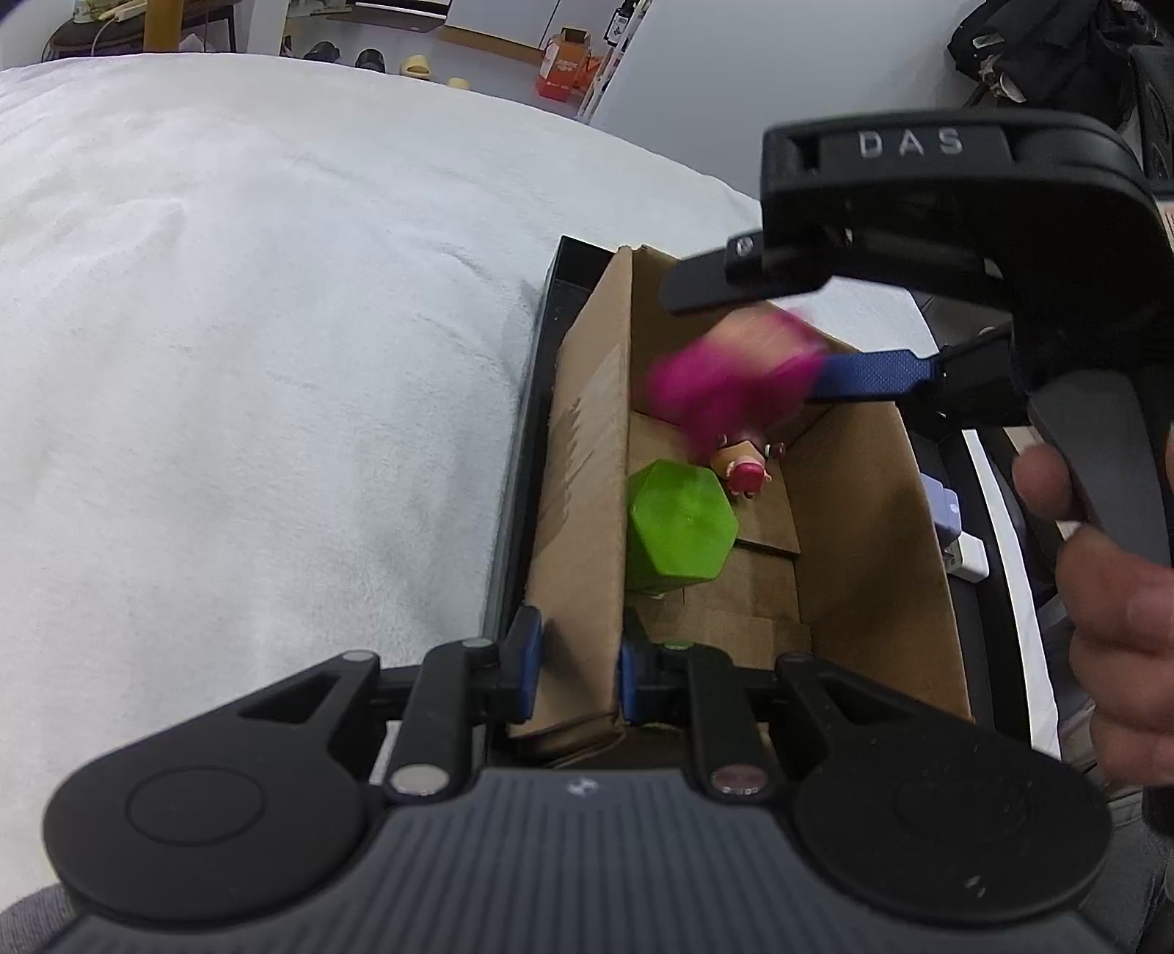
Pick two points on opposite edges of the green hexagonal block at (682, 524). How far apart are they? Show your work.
Actual size ≈ 5.0 cm
Endpoints: (681, 588), (683, 462)
Size in the image = sqrt((683 - 681)^2 + (588 - 462)^2) = 126 px
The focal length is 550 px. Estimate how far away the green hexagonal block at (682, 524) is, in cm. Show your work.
Distance = focal length * actual size / size in the image = 550 * 5.0 / 126 = 21.8 cm
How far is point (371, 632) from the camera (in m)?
0.194
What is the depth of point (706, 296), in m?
0.132
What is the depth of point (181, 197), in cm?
27.8
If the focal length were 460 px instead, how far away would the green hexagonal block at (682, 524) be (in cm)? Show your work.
Distance = focal length * actual size / size in the image = 460 * 5.0 / 126 = 18.3 cm
